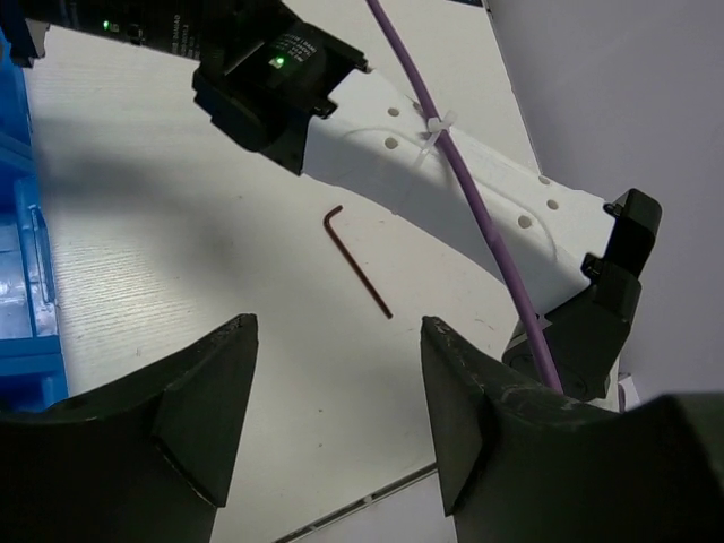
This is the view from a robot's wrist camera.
Let me know the depth of pixel (x=648, y=24). No need to be exact. Don't use digits.
Six hundred twenty-six millimetres
Pixel (x=705, y=135) and pixel (x=207, y=179): which is further from the camera?
Pixel (x=705, y=135)
Let me know whether pixel (x=408, y=204) is farther from the camera than 500 millimetres.
Nope
How far is pixel (x=406, y=36) located from pixel (x=136, y=109)? No need to be exact. Don't use digits.
Four hundred twenty-one millimetres
